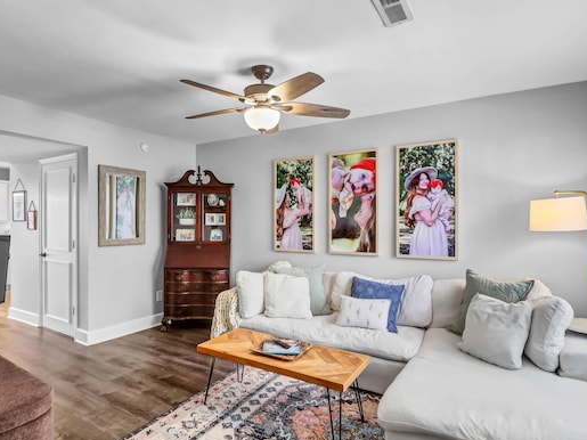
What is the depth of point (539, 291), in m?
2.654
